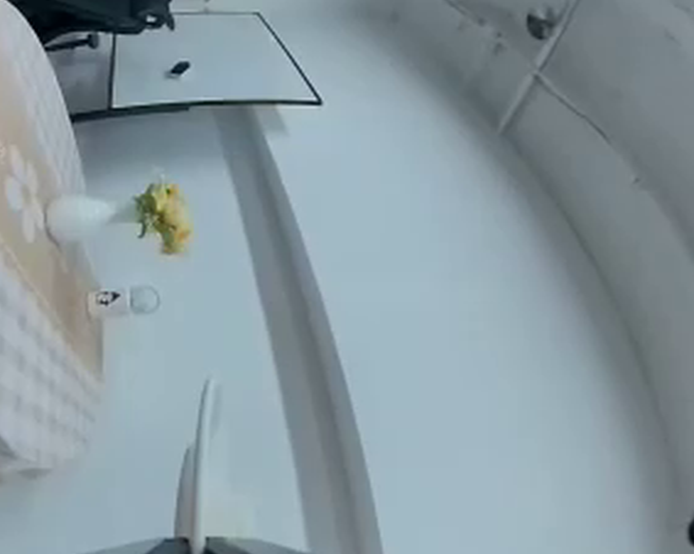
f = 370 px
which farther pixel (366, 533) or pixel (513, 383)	pixel (513, 383)
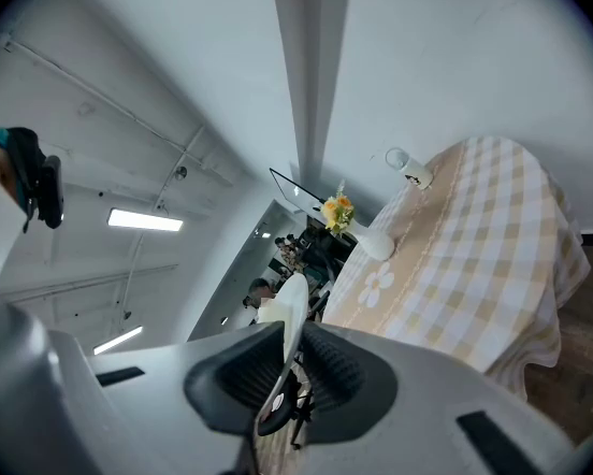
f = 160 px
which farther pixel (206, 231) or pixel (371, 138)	pixel (206, 231)
